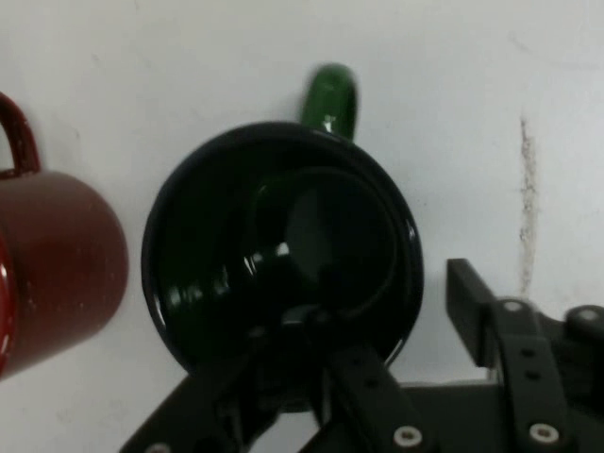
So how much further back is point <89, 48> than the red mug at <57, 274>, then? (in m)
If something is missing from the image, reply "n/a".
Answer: Roughly 0.048 metres.
